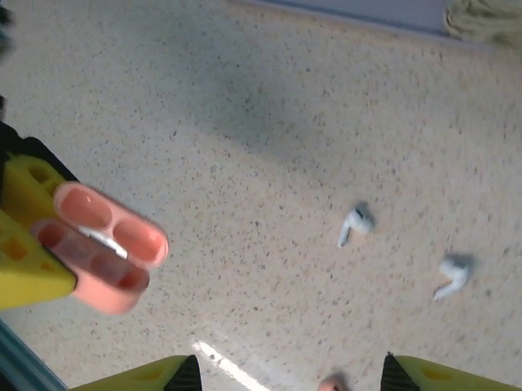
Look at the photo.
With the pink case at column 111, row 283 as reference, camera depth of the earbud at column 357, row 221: farther.
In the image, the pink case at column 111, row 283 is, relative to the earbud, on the left.
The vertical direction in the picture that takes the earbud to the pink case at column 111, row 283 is down.
